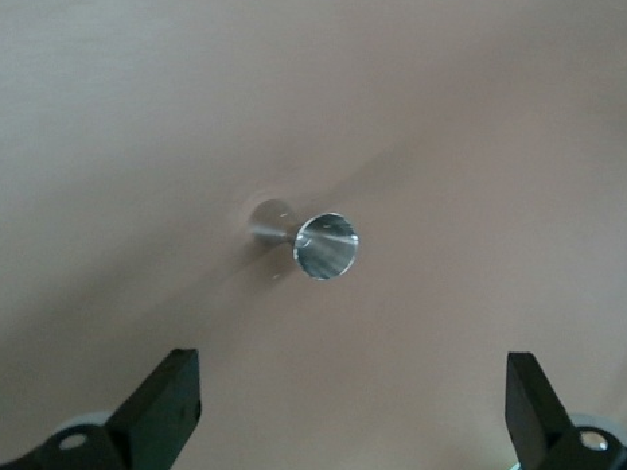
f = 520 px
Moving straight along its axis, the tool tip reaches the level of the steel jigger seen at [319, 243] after 0.208 m.
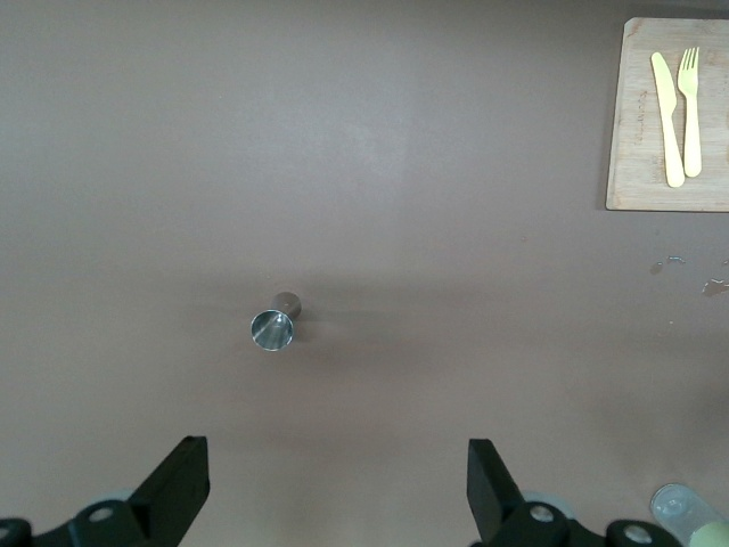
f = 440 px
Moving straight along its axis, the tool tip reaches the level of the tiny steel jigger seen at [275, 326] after 0.341 m.
